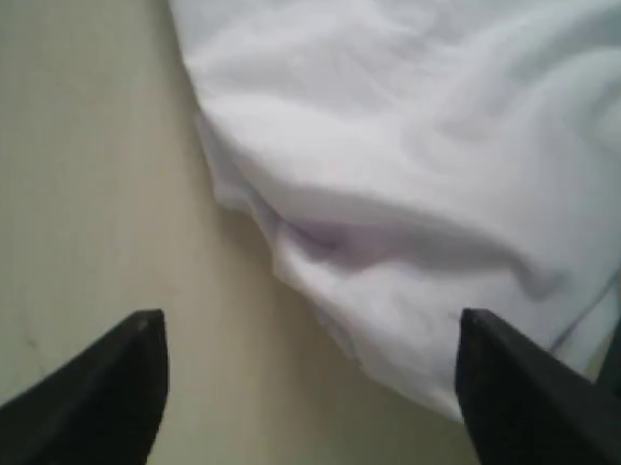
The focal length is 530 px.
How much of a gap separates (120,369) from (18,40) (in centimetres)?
30.6

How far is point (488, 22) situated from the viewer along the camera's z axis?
0.268m

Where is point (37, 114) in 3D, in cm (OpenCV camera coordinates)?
(-17.2, -7.5, 33.2)

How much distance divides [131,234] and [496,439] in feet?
0.949

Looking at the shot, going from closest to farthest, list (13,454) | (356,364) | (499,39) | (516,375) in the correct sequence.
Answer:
1. (13,454)
2. (516,375)
3. (499,39)
4. (356,364)

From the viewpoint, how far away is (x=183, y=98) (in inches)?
12.35

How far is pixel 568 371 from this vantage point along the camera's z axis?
9.0 cm

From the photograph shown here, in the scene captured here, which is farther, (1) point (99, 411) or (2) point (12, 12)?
(2) point (12, 12)

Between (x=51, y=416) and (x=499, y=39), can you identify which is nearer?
(x=51, y=416)

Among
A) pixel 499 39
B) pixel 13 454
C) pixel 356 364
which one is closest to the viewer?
pixel 13 454

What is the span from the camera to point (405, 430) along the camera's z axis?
34.4 centimetres

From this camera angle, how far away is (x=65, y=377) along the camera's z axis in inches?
3.47

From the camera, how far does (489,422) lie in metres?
0.102

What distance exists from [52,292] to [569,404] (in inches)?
14.07

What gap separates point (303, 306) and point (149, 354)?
0.235m

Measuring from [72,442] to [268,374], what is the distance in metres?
0.284

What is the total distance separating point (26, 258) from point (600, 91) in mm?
364

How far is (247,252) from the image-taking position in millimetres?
333

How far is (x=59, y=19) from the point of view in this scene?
0.313 m

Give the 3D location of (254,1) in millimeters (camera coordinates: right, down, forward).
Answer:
(-29, -120, 271)

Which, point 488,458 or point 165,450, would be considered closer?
point 488,458

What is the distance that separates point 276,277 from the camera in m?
0.334

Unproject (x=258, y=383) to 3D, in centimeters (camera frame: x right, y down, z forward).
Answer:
(-3.4, 9.9, 35.4)
